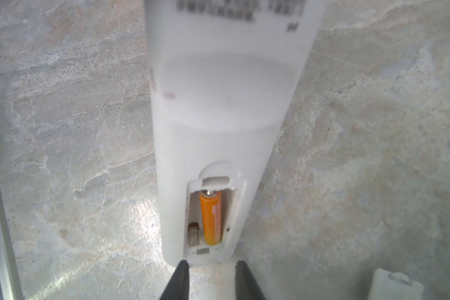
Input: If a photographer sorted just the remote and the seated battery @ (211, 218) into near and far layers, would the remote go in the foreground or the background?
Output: The foreground
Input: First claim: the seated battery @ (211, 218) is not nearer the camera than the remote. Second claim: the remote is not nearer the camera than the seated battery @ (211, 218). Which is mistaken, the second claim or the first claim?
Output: The second claim
